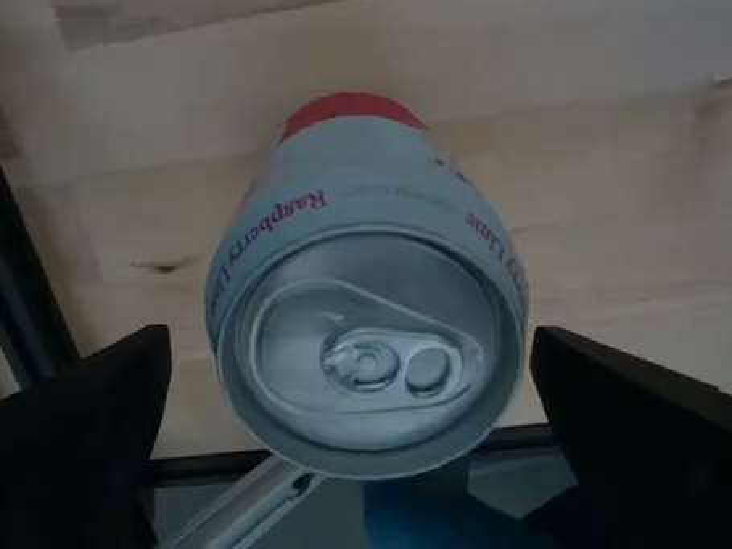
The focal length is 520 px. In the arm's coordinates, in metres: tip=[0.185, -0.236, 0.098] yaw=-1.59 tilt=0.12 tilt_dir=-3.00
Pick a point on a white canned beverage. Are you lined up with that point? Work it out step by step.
White canned beverage: pixel (367, 284)
Going straight down, the gripper lands at: (360, 355)
Gap right in the image: about -0.003 m
Gap up in the image: about 0.029 m
Image right, in the arm's axes = (cos(yaw), sin(yaw)) = (cos(-1.59), sin(-1.59)) = (-0.019, -1.000)
Image up, in the arm's axes = (-sin(yaw), cos(yaw)) = (1.000, -0.019)
Move = gap right * image right + gap up * image up = -0.003 * (-0.019, -1.000) + 0.029 * (1.000, -0.019) = (0.029, 0.002) m
Target = tip + move = (0.185, -0.236) + (0.029, 0.002) = (0.214, -0.234) m
Length of the move = sqrt(0.029^2 + 0.002^2) = 0.029 m
Lined up (within 0.02 m)? 0.029 >= 0.02, so no
